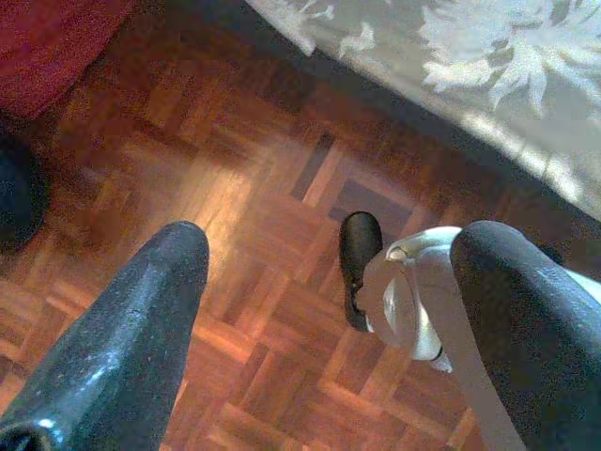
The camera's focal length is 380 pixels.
(1) Which is closest to the camera between the spot at x=387, y=82 and the spot at x=474, y=259?
Solution: the spot at x=474, y=259
(2) The spot at x=72, y=174 or the spot at x=379, y=56, which one's closer?
Solution: the spot at x=379, y=56
(3) Guess how far the spot at x=261, y=189 is from the lens.
Solution: 658 mm
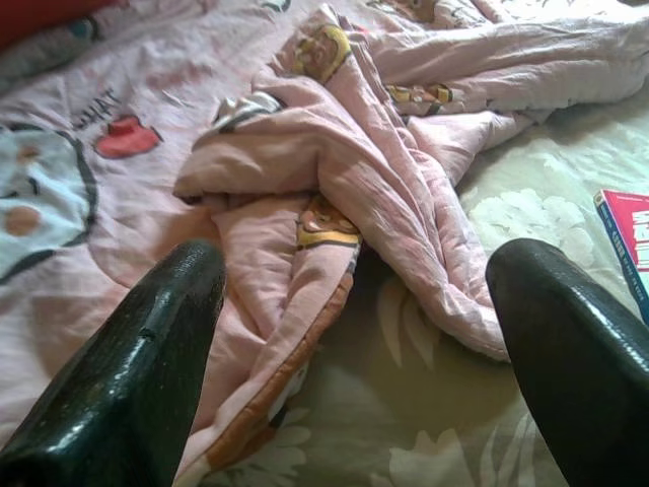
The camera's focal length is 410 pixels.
(4) Which is closest to the camera between the spot at x=499, y=176 and the spot at x=218, y=92?
Solution: the spot at x=499, y=176
(5) The spot at x=199, y=321 or the spot at x=130, y=269, which one's closer?
Solution: the spot at x=199, y=321
(6) Guess how far the spot at x=101, y=288 is from the lens.
Solution: 294 mm
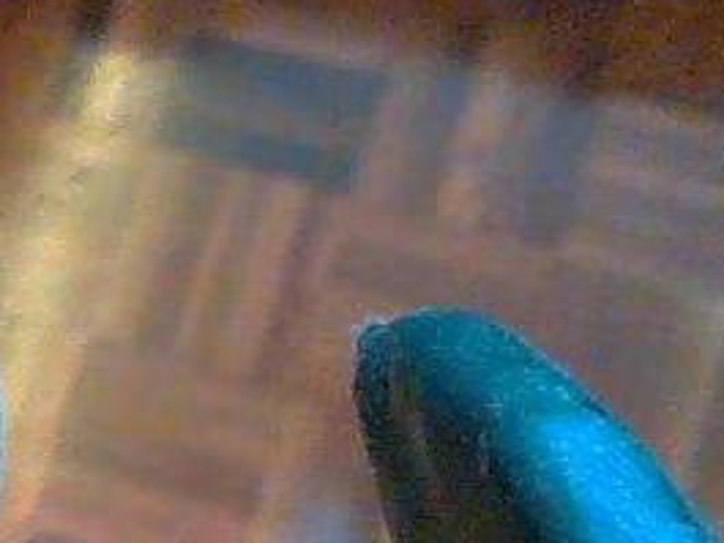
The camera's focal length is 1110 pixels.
(7) Which is closest to the camera between the spot at x=689, y=334 and the spot at x=446, y=361?
Solution: the spot at x=446, y=361
(8) The spot at x=140, y=110 or the spot at x=553, y=497, which one's closer?
Solution: the spot at x=553, y=497
(9) Guess how far the spot at x=558, y=121 is from the lens.
Solution: 702 mm
